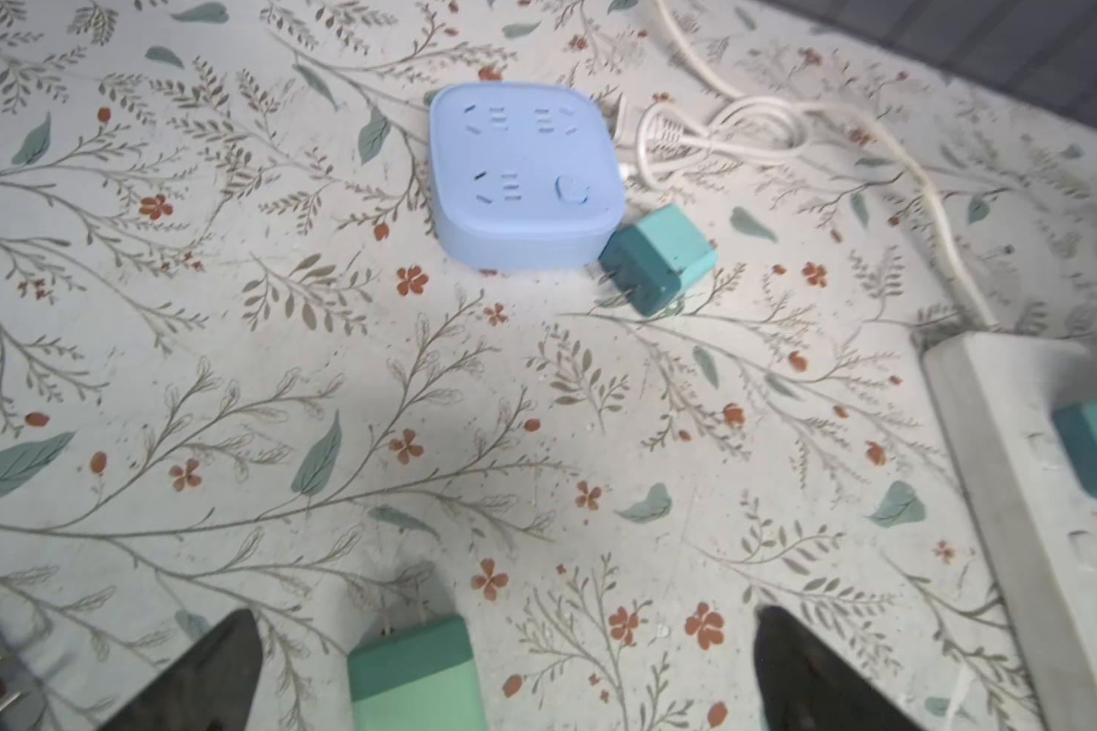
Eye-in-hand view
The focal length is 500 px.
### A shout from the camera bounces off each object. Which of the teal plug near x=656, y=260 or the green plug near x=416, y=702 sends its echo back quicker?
the green plug

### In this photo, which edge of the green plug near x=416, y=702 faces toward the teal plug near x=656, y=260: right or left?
right

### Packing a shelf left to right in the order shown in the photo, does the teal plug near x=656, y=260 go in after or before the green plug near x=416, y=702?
after

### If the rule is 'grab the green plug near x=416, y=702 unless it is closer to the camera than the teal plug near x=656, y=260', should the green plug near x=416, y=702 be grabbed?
no

